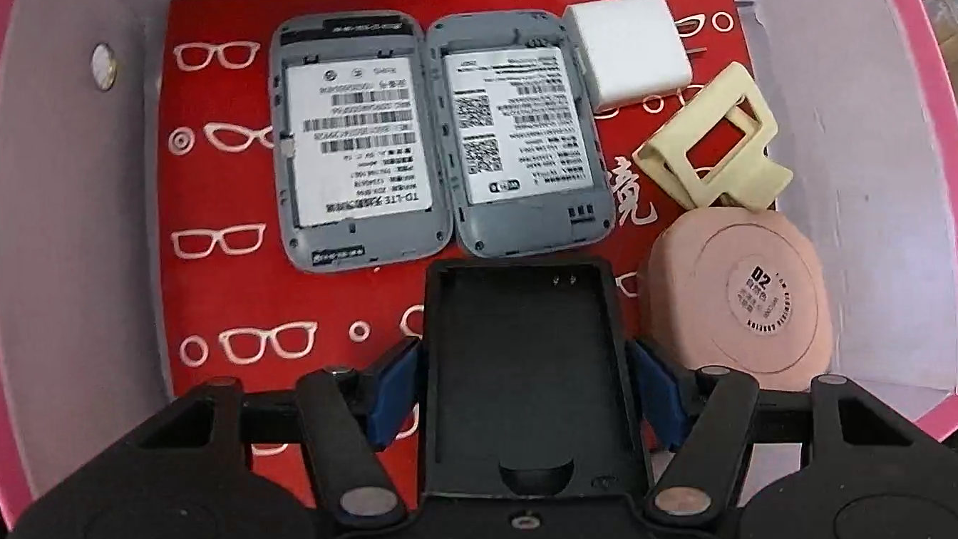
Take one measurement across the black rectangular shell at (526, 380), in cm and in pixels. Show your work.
Real size ≈ 4.9 cm
Edge pixels: (427, 380), (630, 380)
Size in the image = 630 - 427 = 203 px
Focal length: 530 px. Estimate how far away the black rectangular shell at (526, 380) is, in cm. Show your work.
Distance from the camera = focal length × real size / size in the image = 530 × 4.9 / 203 = 12.8 cm
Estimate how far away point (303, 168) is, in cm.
16.9
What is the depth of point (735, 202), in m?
0.19
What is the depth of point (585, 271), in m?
0.14
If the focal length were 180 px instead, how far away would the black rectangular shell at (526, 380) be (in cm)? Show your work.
Distance from the camera = focal length × real size / size in the image = 180 × 4.9 / 203 = 4.3 cm
